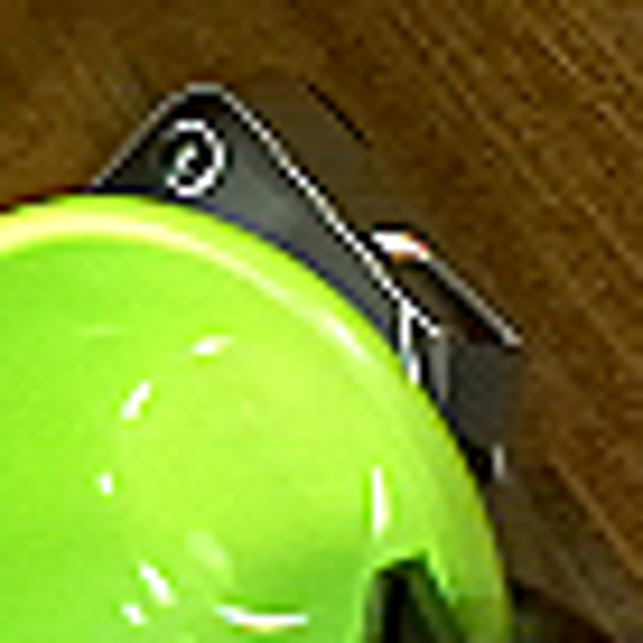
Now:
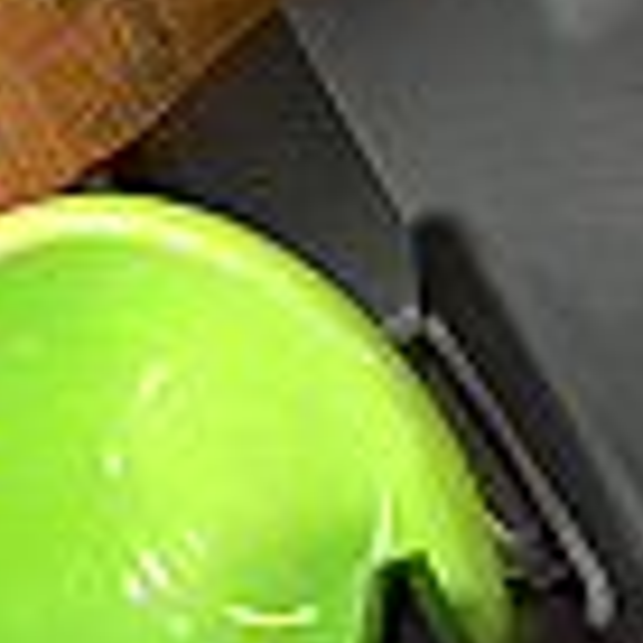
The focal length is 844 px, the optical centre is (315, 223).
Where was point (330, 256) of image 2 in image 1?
hidden
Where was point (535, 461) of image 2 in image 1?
hidden
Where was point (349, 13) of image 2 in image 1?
hidden
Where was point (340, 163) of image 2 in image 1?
hidden
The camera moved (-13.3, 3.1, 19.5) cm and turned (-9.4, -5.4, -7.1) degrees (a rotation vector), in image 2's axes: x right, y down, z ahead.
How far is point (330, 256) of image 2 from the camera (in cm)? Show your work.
Same point in image 1: hidden, so can't triangulate
Estimated depth ≈ 53.0 cm
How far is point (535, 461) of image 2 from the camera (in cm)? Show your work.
Same point in image 1: hidden, so can't triangulate
Estimated depth ≈ 41.0 cm
